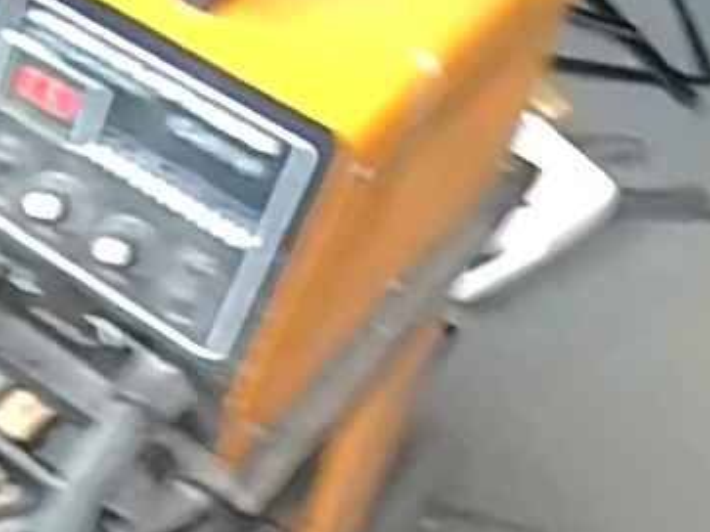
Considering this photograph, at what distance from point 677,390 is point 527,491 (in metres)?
0.224

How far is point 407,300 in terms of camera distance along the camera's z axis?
3.154ft

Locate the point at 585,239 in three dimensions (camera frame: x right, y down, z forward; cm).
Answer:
(27.5, -3.2, 153.8)

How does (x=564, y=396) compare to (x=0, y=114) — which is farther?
(x=564, y=396)

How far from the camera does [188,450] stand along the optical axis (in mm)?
807

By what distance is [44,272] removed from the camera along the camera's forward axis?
81.5cm

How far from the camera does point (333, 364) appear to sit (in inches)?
35.63

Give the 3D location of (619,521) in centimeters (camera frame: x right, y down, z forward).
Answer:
(31.2, 30.3, 155.1)

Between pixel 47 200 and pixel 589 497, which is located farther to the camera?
pixel 589 497

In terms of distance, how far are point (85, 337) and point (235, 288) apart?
133mm

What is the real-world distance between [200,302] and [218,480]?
122 mm

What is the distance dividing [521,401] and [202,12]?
35.37 inches

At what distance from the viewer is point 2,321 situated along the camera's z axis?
848mm

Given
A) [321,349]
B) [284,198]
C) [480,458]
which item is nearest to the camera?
[284,198]

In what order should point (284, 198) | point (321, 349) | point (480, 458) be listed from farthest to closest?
point (480, 458)
point (321, 349)
point (284, 198)

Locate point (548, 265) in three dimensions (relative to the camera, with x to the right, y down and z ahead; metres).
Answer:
(0.231, -0.002, 1.538)

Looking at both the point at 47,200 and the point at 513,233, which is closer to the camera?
the point at 47,200

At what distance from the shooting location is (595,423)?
61.05 inches

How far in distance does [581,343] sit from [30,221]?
0.902 metres

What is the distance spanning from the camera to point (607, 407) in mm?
1551

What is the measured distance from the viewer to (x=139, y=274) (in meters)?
0.770

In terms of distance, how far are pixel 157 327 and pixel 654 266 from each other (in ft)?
2.988

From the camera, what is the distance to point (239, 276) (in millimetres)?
750
